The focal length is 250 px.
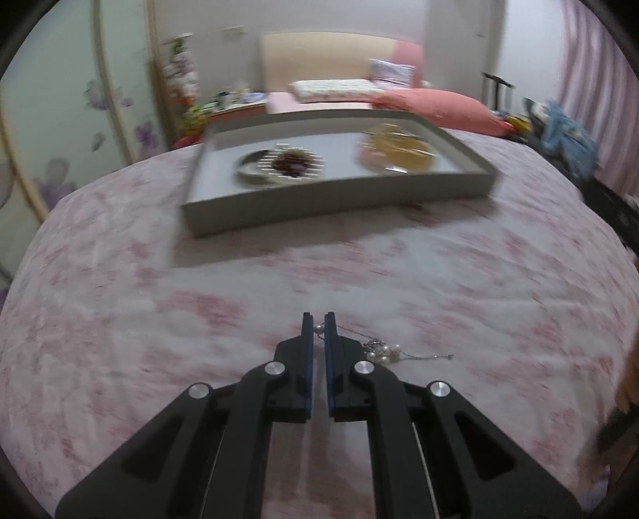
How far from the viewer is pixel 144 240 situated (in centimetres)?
18.4

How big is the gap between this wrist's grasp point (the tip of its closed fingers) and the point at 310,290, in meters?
0.028

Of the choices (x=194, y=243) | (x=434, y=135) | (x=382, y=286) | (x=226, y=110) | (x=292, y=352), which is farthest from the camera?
(x=226, y=110)

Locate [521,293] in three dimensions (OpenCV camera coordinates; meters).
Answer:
(0.163, 0.027, 0.147)

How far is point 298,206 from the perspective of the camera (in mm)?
186

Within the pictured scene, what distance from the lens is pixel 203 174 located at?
0.236 metres

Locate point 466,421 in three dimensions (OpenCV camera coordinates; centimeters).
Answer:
(4.0, 4.4, 4.7)

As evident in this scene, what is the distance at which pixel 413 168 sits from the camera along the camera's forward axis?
22.2cm

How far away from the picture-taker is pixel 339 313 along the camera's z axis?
14.2cm

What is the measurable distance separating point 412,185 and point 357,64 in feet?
7.067

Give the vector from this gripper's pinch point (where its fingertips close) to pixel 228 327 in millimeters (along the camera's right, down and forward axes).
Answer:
(-53, 5, 5)

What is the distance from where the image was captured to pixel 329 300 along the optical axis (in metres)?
0.149

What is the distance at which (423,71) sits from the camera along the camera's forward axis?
1.747 m

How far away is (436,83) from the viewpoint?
1.854 m

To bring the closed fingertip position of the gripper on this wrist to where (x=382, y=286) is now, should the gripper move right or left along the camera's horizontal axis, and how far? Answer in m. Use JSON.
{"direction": "right", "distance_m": 0.041}

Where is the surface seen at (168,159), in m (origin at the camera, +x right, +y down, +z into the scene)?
(-0.229, -0.155, 0.300)

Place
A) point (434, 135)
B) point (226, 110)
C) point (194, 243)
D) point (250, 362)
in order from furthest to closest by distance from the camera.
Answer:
point (226, 110)
point (434, 135)
point (194, 243)
point (250, 362)

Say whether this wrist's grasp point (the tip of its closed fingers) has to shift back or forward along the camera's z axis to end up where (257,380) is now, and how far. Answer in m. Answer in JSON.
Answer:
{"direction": "back", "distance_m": 0.065}

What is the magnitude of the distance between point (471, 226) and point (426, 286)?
9.4 cm

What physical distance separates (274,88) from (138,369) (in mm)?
2142

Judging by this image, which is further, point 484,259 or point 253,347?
point 484,259

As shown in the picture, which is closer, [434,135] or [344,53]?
[434,135]

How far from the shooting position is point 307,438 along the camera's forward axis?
9.6 cm

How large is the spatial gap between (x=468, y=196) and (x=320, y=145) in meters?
0.191

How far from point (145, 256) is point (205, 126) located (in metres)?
1.900

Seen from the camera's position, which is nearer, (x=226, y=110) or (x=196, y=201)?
(x=196, y=201)

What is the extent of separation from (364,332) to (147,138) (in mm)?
1876
